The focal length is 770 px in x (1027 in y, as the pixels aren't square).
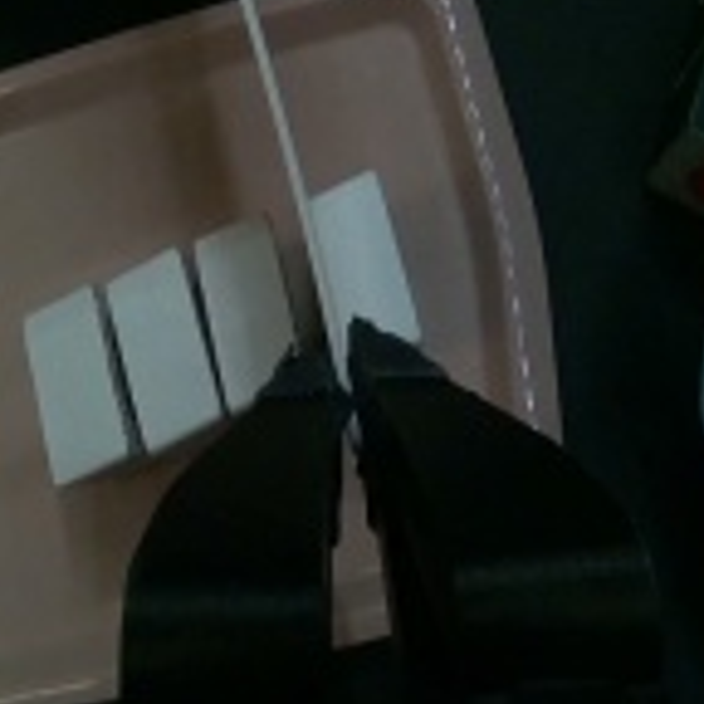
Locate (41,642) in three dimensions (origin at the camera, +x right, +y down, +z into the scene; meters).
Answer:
(-0.095, 0.067, 0.237)

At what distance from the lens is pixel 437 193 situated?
250 mm

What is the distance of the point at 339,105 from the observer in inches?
10.16

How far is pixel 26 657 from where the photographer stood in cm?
23.7

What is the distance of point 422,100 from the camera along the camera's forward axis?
0.26m

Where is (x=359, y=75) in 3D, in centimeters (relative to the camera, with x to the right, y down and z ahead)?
(0.2, -7.1, 25.9)

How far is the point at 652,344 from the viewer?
24.3 cm

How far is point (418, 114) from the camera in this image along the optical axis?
0.836 ft

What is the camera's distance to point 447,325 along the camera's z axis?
0.24 metres

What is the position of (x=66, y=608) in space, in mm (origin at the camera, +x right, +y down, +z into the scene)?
(-88, 59, 238)

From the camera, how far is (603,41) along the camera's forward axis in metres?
0.26

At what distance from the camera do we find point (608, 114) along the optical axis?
255 millimetres
